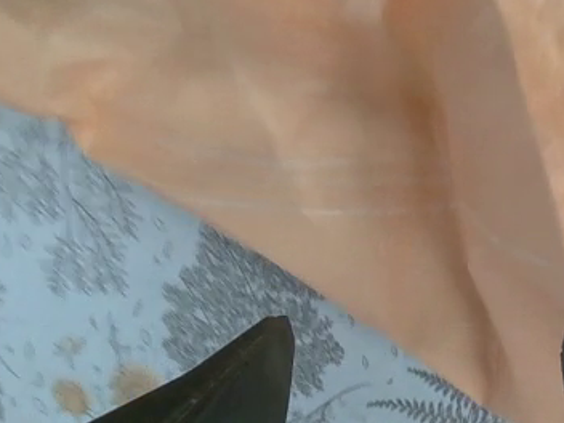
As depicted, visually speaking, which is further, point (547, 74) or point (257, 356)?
point (547, 74)

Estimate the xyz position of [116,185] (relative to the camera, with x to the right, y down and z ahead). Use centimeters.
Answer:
(-7.3, -1.2, 34.3)

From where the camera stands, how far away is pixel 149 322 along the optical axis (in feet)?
1.16

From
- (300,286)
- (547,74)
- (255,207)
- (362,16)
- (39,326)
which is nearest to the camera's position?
(547,74)

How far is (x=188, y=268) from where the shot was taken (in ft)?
1.11

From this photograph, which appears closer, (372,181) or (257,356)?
(257,356)

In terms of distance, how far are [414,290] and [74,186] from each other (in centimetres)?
16.9

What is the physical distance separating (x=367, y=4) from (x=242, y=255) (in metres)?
0.13

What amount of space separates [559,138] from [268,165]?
0.384 feet

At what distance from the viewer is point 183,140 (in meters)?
0.29

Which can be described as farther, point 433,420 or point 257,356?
point 433,420

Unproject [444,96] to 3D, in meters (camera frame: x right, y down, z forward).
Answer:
(0.061, -0.043, 0.255)

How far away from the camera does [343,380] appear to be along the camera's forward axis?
0.32 m

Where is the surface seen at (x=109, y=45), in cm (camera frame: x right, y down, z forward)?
(-6.3, -6.3, 28.8)

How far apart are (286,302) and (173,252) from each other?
0.06 metres

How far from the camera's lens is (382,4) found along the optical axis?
0.27 m

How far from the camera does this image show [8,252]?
1.223ft

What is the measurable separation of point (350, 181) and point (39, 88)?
123 mm

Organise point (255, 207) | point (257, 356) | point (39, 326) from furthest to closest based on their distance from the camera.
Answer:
point (39, 326) > point (255, 207) > point (257, 356)

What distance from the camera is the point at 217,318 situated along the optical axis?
1.116 feet

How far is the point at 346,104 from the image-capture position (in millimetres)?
280

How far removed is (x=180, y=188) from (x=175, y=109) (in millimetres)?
32

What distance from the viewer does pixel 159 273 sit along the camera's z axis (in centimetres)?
34.5
